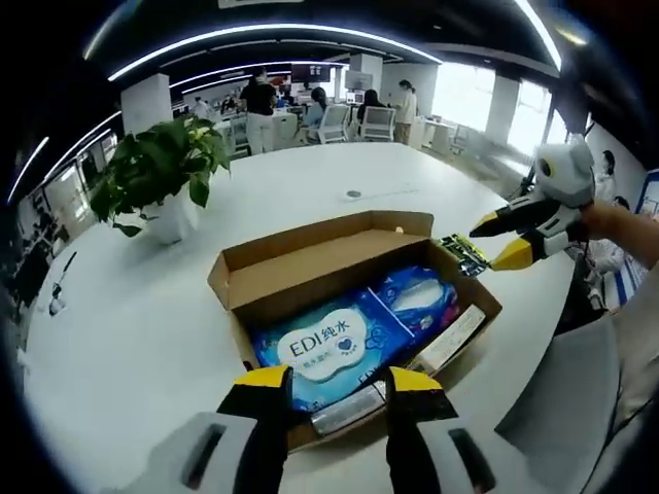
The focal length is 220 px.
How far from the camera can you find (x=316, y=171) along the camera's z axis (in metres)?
0.70

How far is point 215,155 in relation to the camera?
0.38m

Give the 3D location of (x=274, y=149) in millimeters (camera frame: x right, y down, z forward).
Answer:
(-846, -1547, 2417)

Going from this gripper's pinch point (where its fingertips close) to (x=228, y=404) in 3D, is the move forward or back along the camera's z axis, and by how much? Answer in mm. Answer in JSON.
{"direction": "back", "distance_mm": 70}

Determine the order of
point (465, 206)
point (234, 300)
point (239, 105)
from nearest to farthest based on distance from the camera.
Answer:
point (234, 300)
point (465, 206)
point (239, 105)

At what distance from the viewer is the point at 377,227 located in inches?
16.84

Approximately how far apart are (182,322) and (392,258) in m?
0.34

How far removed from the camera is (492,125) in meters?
2.76

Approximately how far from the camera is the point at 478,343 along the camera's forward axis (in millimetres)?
277

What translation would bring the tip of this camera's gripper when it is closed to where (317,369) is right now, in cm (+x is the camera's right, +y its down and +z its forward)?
(-2.1, 5.9, 9.3)

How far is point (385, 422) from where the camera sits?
0.673 feet

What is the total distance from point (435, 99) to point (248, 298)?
5515 mm

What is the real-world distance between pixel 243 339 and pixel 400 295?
19.6cm

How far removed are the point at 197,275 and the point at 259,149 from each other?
8.413ft

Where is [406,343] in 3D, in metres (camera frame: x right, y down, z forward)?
(0.079, 0.088, 0.239)

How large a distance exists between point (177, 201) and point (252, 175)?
375 mm

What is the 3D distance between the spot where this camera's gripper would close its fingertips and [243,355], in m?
0.10

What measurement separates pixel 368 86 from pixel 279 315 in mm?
4023

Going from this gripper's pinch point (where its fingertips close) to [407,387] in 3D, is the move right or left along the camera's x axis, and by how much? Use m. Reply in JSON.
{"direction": "right", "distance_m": 0.034}

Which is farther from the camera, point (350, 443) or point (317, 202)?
point (317, 202)

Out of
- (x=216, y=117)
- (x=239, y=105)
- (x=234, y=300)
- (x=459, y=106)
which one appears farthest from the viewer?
(x=216, y=117)

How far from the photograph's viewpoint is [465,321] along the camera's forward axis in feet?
0.77

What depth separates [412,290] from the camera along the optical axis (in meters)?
0.28

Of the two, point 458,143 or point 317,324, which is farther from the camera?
point 458,143

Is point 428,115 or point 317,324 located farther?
point 428,115

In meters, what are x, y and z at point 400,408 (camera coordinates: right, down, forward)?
(0.024, 0.056, 0.072)

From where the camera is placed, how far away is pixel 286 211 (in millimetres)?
505
